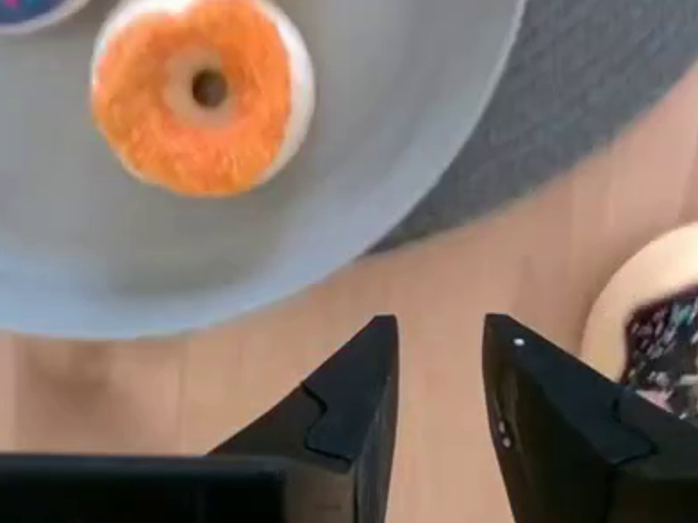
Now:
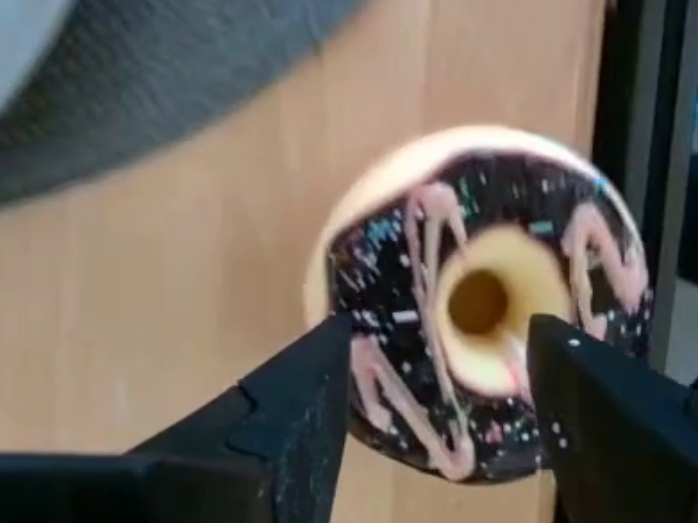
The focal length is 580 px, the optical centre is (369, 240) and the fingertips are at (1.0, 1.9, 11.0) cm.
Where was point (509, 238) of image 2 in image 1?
out of view
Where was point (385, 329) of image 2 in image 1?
[671, 387]
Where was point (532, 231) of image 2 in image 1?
out of view
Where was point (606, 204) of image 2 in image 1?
out of view
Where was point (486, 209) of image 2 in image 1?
out of view
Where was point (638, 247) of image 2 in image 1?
out of view
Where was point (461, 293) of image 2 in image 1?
out of view
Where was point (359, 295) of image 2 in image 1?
[654, 360]
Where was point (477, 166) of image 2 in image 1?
out of view
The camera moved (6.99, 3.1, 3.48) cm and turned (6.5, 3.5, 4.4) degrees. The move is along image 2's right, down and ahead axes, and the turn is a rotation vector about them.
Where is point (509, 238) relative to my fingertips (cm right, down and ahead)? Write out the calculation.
Match in image 1: out of view, so can't triangulate
Depth ≈ 11.8 cm
Right of the camera = (x - centre x) * depth / focal length = (509 - 369) * 11.8 / 580 = 2.8 cm
Down from the camera = (y - centre y) * depth / focal length = (238 - 240) * 11.8 / 580 = 0.0 cm
Offset = (right, down, depth) - fingertips = (2.8, 0.0, 11.8) - (1.0, 1.9, 11.0) = (1.8, -1.9, 0.8) cm
Is that point where the fingertips would close? maybe
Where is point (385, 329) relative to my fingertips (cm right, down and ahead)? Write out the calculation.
Match in image 1: (671, 387)
Lens distortion: small
With the camera's turn undone = (671, 387) rotated by (-6.5, -3.5, -4.4) degrees = (649, 431)
Disparity in x = 649 - 385 = 264 px
Pixels from centre = 649 - 369 = 280 px
Depth = (focal length * move right - pixels from centre * move ahead) / disparity = (580 * 6.99 - 280 * 3.48) / 264 = (4054.2 - 974.4) / 264 = 3079.8 / 264 = 11.7 cm
Right of the camera = (x - centre x) * depth / focal length = (385 - 369) * 11.7 / 580 = 0.3 cm
Down from the camera = (y - centre y) * depth / focal length = (329 - 240) * 11.7 / 580 = 1.8 cm
Offset = (right, down, depth) - fingertips = (0.3, 1.8, 11.7) - (1.0, 1.9, 11.0) = (-0.7, -0.1, 0.7) cm
Is that point where the fingertips would close? maybe
